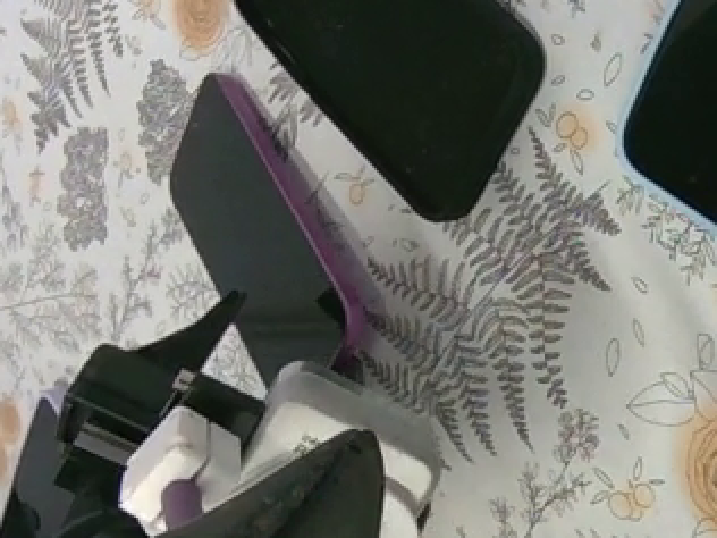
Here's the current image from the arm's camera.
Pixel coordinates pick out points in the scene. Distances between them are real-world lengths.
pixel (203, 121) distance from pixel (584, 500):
23.8 centimeters
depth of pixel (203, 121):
45.5 centimeters
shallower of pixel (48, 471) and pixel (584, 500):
Pixel (584, 500)
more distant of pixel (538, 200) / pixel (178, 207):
Pixel (178, 207)
